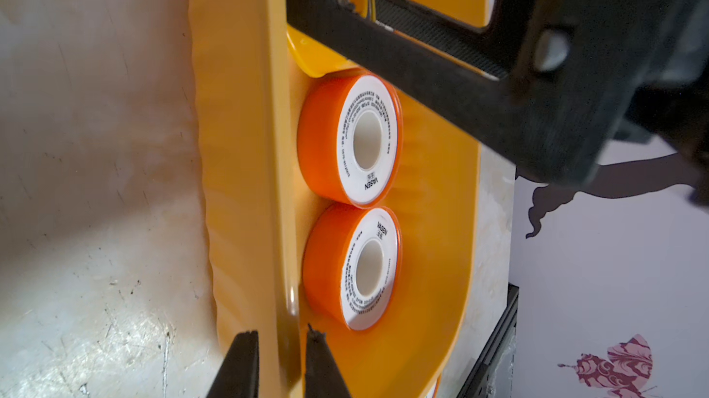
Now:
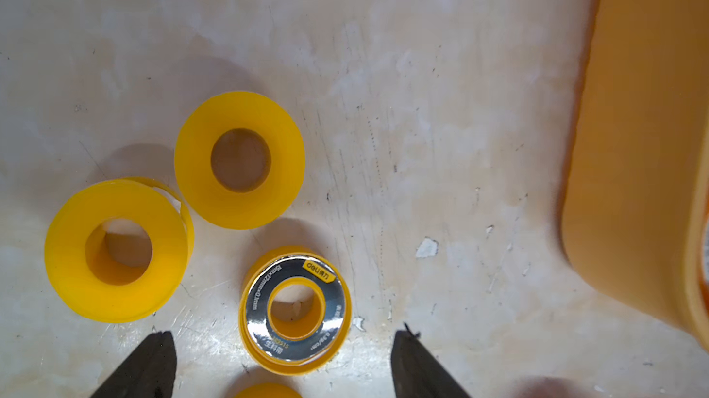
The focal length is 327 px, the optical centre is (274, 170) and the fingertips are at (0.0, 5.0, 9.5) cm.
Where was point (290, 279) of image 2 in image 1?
out of view
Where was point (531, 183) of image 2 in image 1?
[171, 315]
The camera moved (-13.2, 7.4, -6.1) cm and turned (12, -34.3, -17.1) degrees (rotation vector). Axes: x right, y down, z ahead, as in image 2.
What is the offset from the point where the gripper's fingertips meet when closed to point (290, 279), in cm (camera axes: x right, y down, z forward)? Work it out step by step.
Same point in image 1: out of view, so can't triangulate
Depth by eye ≈ 15.5 cm
Right of the camera ≈ 0.8 cm
Down from the camera ≈ 4.9 cm
From the fingertips = (right, down, depth) − fingertips = (0.8, 4.9, 15.5) − (0.0, 5.0, 9.5) = (0.8, -0.1, 6.0) cm
Would the fingertips close on that exact spot? no
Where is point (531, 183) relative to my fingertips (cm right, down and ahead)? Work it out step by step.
Same point in image 1: (171, 315)
Lens distortion: small
With the camera's turn undone = (171, 315) rotated by (-12, 34.3, 17.1) degrees = (317, 387)
Shift in x = 317 − 531 = -214 px
Pixels from centre = 317 − 274 = 43 px
Depth = (focal length × move right − pixels from centre × move ahead) / shift = (327 × (-13.2) − 43 × (-6.1)) / (-214) = (-4316.4 − (-262.3)) / (-214) = -4054.1 / (-214) = 18.9 cm
Right of the camera = (x − centre x) × depth / focal length = (531 − 274) × 18.9 / 327 = 14.9 cm
Down from the camera = (y − centre y) × depth / focal length = (183 − 170) × 18.9 / 327 = 0.8 cm
From the fingertips = (right, down, depth) − fingertips = (14.9, 0.8, 18.9) − (0.0, 5.0, 9.5) = (14.9, -4.2, 9.4) cm
Would the fingertips close on that exact spot? no
